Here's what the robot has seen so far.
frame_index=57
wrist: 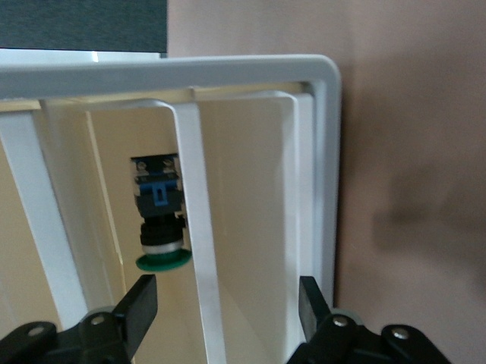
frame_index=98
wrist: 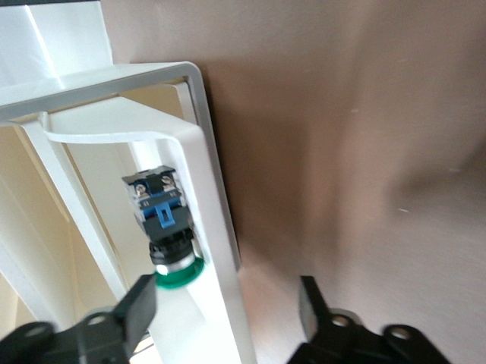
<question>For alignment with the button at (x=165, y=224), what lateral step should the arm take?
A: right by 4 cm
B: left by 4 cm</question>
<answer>B</answer>
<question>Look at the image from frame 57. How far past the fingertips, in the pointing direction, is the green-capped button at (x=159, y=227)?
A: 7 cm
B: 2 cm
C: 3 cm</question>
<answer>C</answer>
